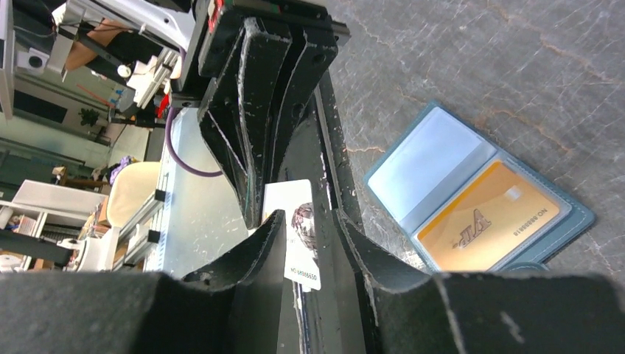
> Is the orange-yellow card at (502, 209) left or right of the gripper, and by how much?
[A] left by 13.5 cm
[B] right by 13.5 cm
[B]
> Can you tell how far the orange-yellow card at (502, 209) is from the camera?
[A] 7.2 cm
[B] 12.6 cm
[C] 22.2 cm
[C]
